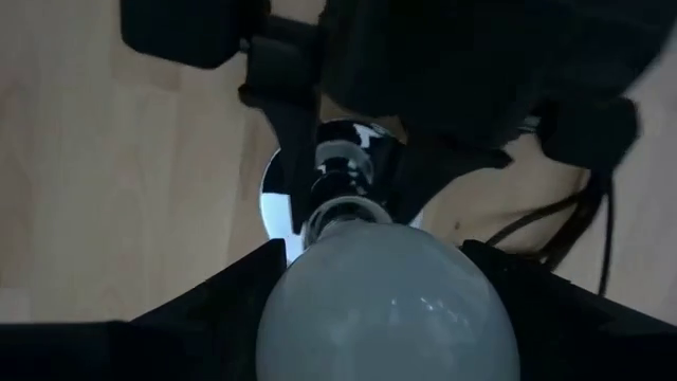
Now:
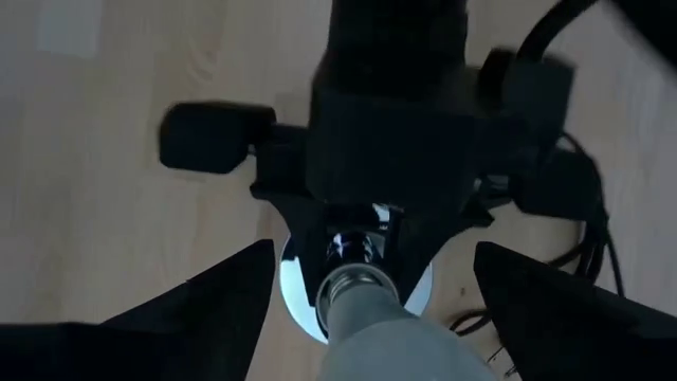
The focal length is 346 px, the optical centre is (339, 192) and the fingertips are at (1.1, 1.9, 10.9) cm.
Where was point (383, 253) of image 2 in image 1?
[373, 186]
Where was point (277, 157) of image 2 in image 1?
[273, 57]
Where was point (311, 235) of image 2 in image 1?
[301, 157]
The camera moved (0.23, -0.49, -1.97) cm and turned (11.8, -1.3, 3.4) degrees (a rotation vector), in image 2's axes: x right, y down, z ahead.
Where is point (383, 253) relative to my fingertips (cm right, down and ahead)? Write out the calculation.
In image 1: (373, 186)
Lens distortion: small
With the camera's turn undone = (373, 186) rotated by (-11.8, 1.3, -3.4) degrees = (383, 256)
Disparity in y = 256 - 253 = 3 px, too small to triangulate
Estimated depth ≈ 18.7 cm
Right of the camera = (x - centre x) · depth / focal length = (383 - 339) · 18.7 / 346 = 2.4 cm
Down from the camera = (y - centre y) · depth / focal length = (253 - 192) · 18.7 / 346 = 3.3 cm
Offset = (right, down, depth) - fingertips = (2.4, 3.3, 18.7) - (1.1, 1.9, 10.9) = (1.3, 1.4, 7.8) cm
Between the fingers? no
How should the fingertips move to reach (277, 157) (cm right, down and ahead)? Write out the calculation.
In image 1: (273, 57)
Lens distortion: small
With the camera's turn undone = (273, 57) rotated by (-11.8, 1.3, -3.4) degrees = (279, 138)
Disparity in y = 138 - 157 = -19 px
Pixels from centre = 138 - 192 = -54 px
Depth = (focal length · move down - pixels from centre · move ahead) / disparity = (346 · (-0.49) - (-54) · (-1.97)) / (-19) = (-169.54 - 106.38) / (-19) = -275.92 / (-19) = 14.5 cm
Right of the camera = (x - centre x) · depth / focal length = (277 - 339) · 14.5 / 346 = -2.6 cm
Down from the camera = (y - centre y) · depth / focal length = (157 - 192) · 14.5 / 346 = -1.5 cm
Offset = (right, down, depth) - fingertips = (-2.6, -1.5, 14.5) - (1.1, 1.9, 10.9) = (-3.7, -3.4, 3.6) cm
Between the fingers? no
